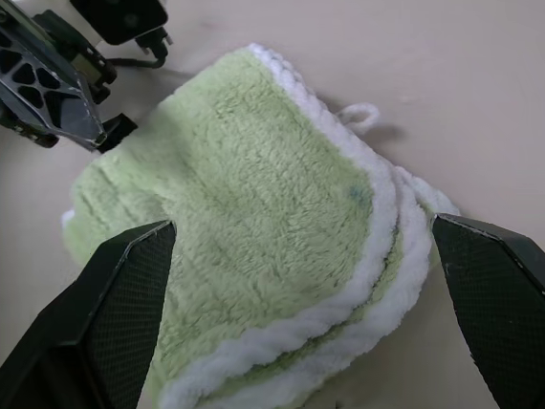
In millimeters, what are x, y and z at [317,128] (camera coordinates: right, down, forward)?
(21, -35, 173)

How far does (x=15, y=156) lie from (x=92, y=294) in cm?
26.4

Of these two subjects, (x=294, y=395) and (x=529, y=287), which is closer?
(x=529, y=287)

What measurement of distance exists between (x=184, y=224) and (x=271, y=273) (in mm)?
47

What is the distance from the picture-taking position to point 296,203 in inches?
6.24

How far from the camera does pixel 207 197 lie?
0.17 metres

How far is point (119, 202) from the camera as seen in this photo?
6.95 inches

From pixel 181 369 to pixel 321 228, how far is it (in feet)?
0.24

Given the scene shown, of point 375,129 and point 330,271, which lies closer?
point 330,271

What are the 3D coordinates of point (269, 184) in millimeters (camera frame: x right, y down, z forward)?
(-1, -9, 165)

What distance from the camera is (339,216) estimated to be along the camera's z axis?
151 mm

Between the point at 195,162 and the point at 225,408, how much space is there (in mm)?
107

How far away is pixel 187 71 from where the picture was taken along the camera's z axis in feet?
0.90

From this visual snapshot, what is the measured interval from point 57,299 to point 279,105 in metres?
0.14

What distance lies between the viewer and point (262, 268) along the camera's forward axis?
14.7 cm

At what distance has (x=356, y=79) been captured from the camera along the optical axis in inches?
9.07

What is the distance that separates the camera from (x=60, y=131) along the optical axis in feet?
0.45

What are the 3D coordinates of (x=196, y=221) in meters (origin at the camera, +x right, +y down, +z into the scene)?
(-0.033, 0.007, 0.165)

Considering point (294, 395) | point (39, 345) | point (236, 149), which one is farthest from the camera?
point (236, 149)

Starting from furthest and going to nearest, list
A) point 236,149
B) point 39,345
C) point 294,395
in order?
1. point 236,149
2. point 294,395
3. point 39,345

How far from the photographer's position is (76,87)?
0.448ft

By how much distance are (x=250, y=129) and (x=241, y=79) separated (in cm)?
3.1

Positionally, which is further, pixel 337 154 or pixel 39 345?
pixel 337 154
